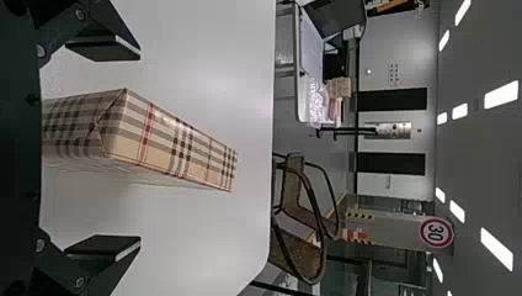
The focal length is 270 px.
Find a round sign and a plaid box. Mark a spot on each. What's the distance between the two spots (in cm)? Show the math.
Round sign: at (436, 231), depth ≈ 404.1 cm
Plaid box: at (111, 136), depth ≈ 10.7 cm
Offset across the image ≈ 296.6 cm
Depth offset = 404.1 - 10.7 = 393.4 cm
Straight-line distance = √(offset across the image² + depth offset²) = √(296.6² + 393.4²) = 492.7 cm
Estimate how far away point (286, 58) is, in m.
3.44
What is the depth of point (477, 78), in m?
5.22
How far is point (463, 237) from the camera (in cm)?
571.2
